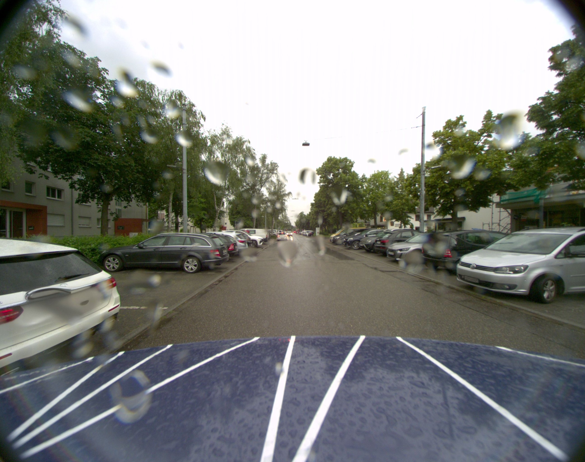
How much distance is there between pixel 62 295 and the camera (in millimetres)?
2305

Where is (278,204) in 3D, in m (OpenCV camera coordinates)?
(-2.79, -5.53, 38.87)

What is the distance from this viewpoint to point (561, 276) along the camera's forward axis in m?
4.35

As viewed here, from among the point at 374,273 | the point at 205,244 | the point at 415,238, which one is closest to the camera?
the point at 205,244

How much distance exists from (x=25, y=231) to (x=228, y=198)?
66.3 feet

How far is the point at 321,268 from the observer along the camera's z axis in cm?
949

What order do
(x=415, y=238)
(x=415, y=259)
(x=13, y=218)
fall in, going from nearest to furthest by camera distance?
(x=415, y=259)
(x=415, y=238)
(x=13, y=218)

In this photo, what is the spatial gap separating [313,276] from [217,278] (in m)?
3.49

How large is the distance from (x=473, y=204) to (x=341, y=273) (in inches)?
756

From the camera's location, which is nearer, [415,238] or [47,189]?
[415,238]

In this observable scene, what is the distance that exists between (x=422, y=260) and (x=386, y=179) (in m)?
30.0

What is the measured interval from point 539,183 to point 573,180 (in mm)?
2445

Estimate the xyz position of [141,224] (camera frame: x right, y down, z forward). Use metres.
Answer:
(-23.06, -1.30, 31.11)

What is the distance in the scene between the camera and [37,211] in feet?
50.7

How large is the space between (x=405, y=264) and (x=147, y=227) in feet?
130

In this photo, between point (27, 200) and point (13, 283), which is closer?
point (13, 283)

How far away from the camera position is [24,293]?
6.82 feet

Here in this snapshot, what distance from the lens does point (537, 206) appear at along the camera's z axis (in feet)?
54.2

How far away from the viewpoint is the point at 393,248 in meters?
10.4

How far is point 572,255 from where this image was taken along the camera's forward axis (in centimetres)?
531

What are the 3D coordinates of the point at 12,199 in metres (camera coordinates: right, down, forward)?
(-22.67, -2.70, 16.57)

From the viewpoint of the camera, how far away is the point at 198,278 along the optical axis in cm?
736

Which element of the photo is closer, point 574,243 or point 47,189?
point 574,243
